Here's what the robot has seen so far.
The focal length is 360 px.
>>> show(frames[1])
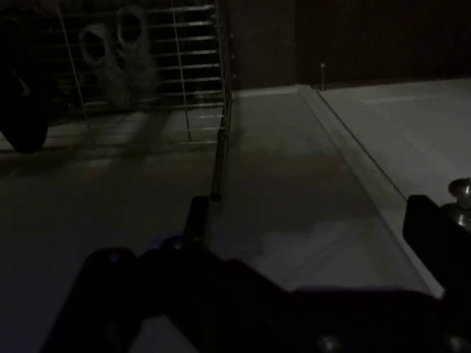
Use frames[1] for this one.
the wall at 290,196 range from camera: 66.7 centimetres
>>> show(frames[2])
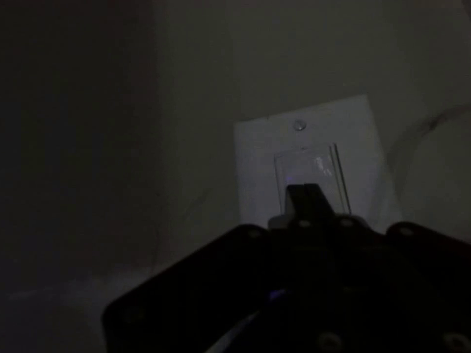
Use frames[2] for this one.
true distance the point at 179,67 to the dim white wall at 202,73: 2.0 centimetres
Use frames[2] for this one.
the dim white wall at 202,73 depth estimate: 24.1 centimetres
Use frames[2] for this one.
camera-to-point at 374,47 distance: 20.9 centimetres
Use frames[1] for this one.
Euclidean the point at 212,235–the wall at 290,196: 17.5 centimetres
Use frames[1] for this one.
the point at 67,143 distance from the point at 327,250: 80.6 centimetres
